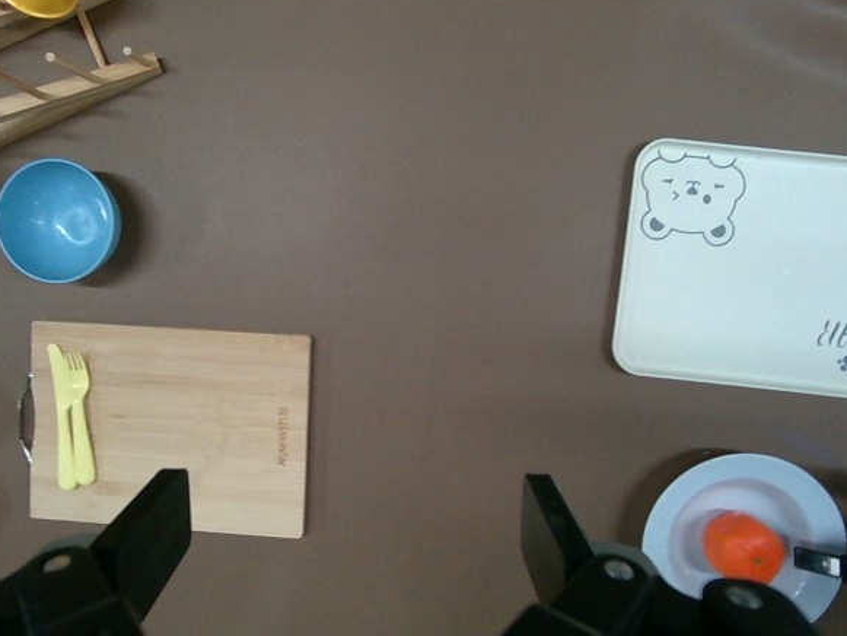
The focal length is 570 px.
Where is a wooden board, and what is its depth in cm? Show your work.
Position in the image: (207, 403)
Endpoints: (36, 422), (306, 437)
Apparent size = √((306 - 36)² + (437 - 422)²) = 270 px
True size ≈ 32.4 cm
Distance = focal length × true size / apparent size = 570 × 32.4 / 270 = 68.4 cm
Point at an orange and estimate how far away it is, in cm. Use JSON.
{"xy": [745, 549], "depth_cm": 60.4}
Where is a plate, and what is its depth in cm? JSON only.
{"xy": [769, 489], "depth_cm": 63.8}
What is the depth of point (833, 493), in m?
0.647
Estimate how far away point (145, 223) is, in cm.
65.9
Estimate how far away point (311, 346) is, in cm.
65.6
